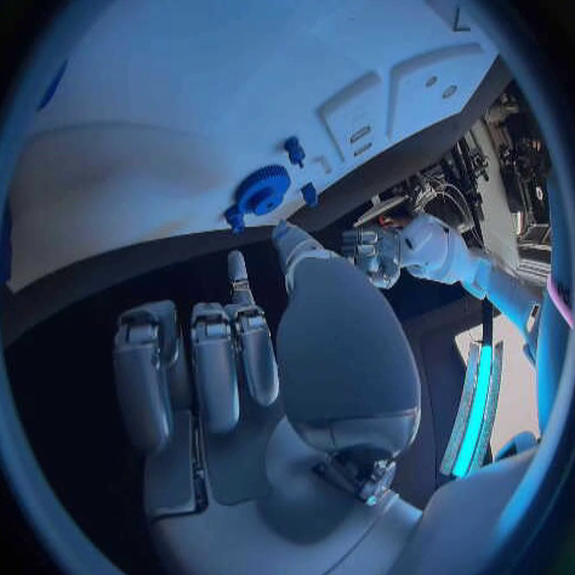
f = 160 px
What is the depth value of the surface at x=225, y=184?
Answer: 5.0 inches
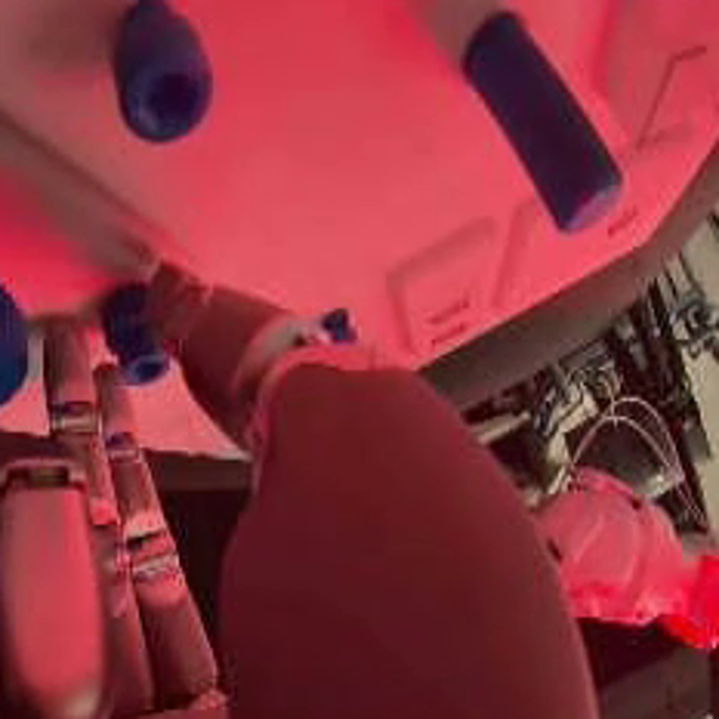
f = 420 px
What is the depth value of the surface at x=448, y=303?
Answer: 8.9 inches
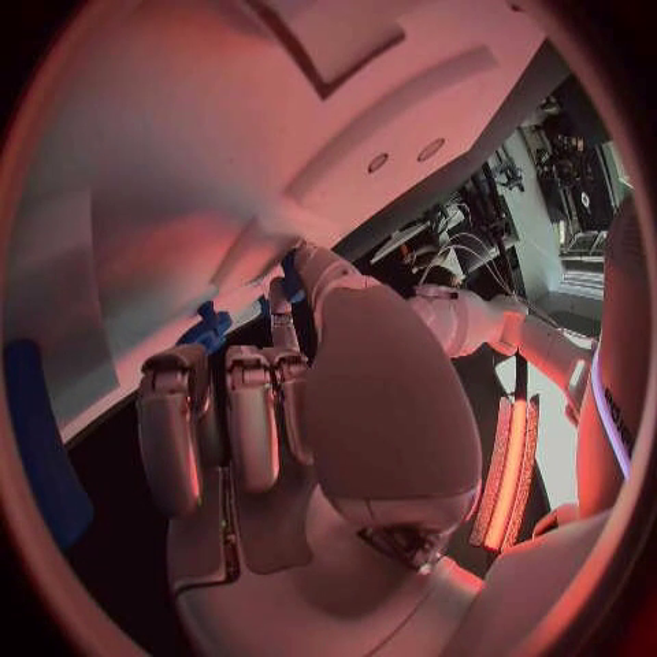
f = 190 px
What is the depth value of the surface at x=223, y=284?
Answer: 3.8 inches
